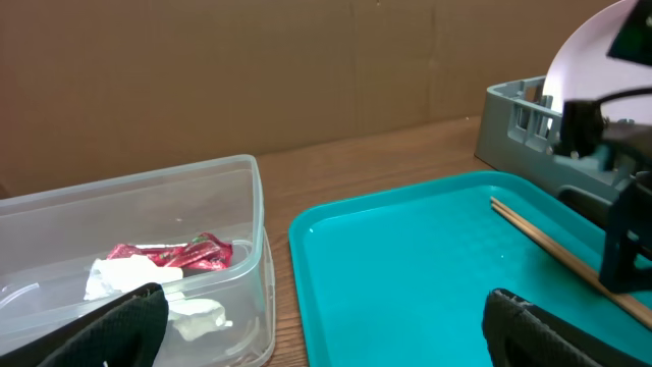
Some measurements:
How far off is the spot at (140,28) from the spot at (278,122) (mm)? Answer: 247 millimetres.
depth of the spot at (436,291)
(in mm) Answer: 300 millimetres.
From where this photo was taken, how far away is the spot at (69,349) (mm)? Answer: 60 millimetres.
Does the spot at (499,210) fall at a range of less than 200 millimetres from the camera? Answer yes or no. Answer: No.
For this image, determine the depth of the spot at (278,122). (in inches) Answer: 23.1 inches.
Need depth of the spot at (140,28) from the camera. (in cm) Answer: 47.9 centimetres.
